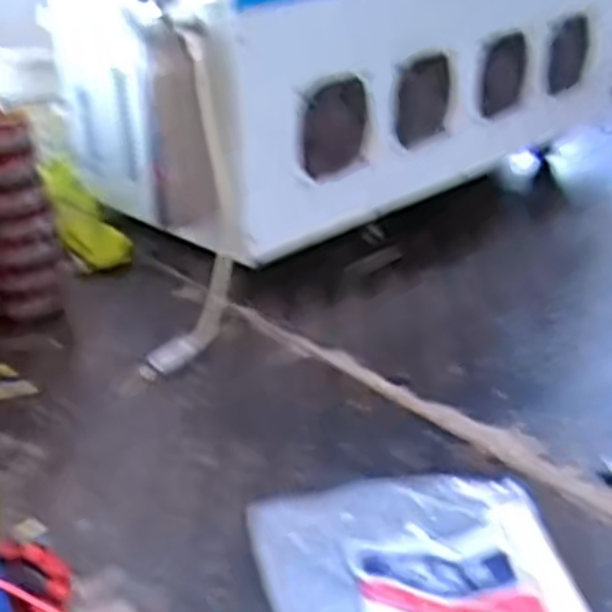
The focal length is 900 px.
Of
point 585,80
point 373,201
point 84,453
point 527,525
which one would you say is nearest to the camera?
point 527,525

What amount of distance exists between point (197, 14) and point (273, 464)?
466mm

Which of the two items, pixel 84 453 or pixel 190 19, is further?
pixel 190 19

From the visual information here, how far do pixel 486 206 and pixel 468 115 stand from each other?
0.603 ft

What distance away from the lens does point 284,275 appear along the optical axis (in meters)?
1.074

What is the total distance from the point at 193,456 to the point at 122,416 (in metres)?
0.090

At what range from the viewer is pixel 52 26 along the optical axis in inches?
43.75

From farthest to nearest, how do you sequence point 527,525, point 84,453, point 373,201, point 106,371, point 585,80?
point 585,80
point 373,201
point 106,371
point 84,453
point 527,525

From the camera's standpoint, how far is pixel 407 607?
0.557 m

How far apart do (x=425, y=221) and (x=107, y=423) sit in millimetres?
597

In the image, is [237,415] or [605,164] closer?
[237,415]

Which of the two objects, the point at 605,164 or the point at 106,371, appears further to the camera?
the point at 605,164

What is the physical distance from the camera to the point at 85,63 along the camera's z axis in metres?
1.089

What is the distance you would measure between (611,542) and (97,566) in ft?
1.207

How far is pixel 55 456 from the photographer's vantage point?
0.755m

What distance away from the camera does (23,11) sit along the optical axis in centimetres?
140.1

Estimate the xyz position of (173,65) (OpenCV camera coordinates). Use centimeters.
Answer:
(-13.3, -24.2, 89.0)

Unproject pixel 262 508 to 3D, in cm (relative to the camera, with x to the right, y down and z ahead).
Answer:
(-3.4, 15.5, 68.5)

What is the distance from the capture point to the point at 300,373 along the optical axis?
0.861 m

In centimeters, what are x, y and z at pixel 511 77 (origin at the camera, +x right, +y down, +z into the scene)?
(27.5, -30.8, 122.7)

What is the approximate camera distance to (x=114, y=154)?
1.106 metres

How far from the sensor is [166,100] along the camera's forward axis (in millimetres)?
918

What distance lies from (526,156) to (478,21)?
354 mm
